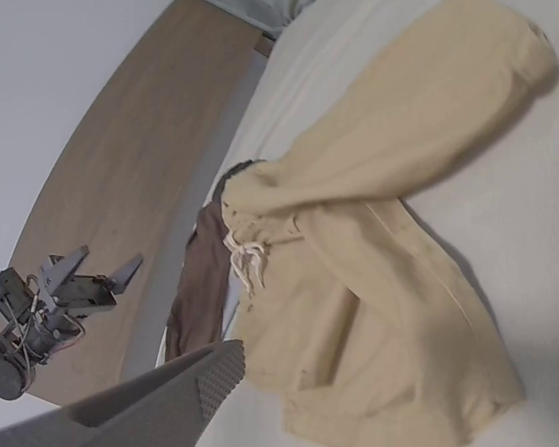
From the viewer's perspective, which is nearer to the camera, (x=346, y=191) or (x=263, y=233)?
(x=346, y=191)

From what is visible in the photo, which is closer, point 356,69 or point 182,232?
point 356,69

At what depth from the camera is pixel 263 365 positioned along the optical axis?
354 millimetres

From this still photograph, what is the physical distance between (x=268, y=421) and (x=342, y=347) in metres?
0.140

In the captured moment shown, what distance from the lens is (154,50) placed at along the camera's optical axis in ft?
3.959

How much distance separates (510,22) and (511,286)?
0.624 feet

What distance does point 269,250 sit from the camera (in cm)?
47.1

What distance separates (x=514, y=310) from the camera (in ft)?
0.457

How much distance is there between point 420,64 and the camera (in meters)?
0.289

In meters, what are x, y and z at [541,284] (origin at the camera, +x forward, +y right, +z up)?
(0.129, 0.118, -0.033)

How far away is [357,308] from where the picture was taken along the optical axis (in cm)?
25.7

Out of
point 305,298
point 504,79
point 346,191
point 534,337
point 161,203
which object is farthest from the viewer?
point 161,203

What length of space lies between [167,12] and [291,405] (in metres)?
1.438

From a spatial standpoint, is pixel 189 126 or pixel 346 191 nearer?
pixel 346 191

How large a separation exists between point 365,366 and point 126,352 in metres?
0.918

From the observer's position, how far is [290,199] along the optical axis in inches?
13.00

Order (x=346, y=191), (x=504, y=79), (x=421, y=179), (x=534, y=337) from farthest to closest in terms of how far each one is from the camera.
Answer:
1. (x=346, y=191)
2. (x=421, y=179)
3. (x=504, y=79)
4. (x=534, y=337)

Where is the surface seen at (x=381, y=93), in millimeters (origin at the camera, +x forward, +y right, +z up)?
(340, 104, 138)

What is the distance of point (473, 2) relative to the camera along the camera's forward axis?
24.2 cm

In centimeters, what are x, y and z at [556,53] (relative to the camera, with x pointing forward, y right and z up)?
(14.7, 16.4, 10.4)

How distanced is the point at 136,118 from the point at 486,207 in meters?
1.183

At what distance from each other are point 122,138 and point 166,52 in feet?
1.223

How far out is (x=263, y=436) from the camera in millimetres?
335
